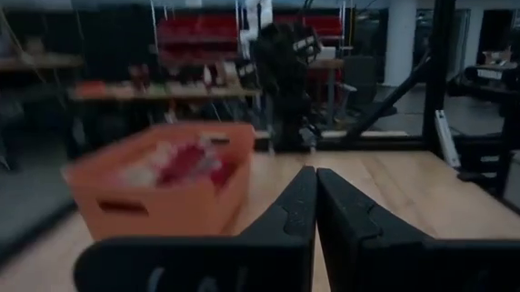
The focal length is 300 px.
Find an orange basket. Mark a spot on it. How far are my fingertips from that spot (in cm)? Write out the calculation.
Where the fingertips would meet: pixel (320, 182), depth: about 11.0 cm
Orange basket: pixel (191, 209), depth: about 34.0 cm
Forward = object depth - fingertip depth = 34.0 - 11.0 = 23.0 cm
Right of the fingertips: about -12.8 cm
Down from the fingertips: about 7.2 cm
Straight-line distance = sqrt(forward^2 + right^2 + down^2) = sqrt(23.0^2 + (-12.8)^2 + 7.2^2) = 27.3 cm
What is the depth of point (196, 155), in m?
0.479
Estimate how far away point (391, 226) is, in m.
0.062
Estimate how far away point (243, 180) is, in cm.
49.6
